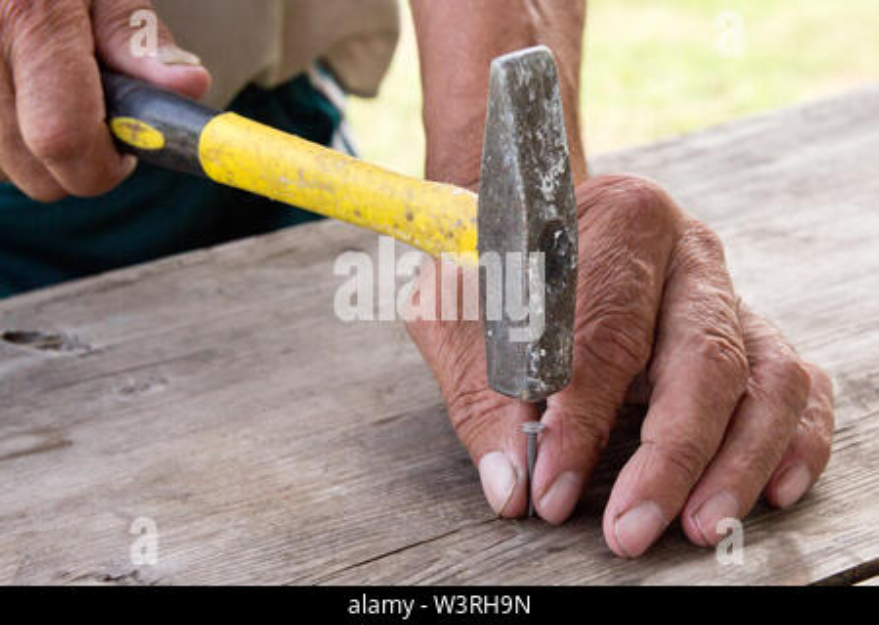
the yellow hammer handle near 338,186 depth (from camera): 0.561 meters.
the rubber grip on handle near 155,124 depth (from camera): 0.614 meters.
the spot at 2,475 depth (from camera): 0.609 meters.
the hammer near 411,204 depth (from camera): 0.545 meters.
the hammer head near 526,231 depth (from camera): 0.506 meters.
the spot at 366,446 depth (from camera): 0.613 meters.
